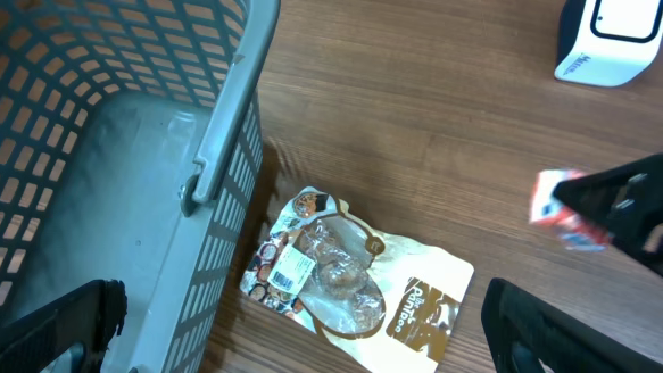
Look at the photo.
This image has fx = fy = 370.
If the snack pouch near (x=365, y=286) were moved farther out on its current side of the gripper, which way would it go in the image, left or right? right
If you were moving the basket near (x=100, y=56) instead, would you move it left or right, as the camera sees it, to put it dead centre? right
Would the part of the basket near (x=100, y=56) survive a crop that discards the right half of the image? yes
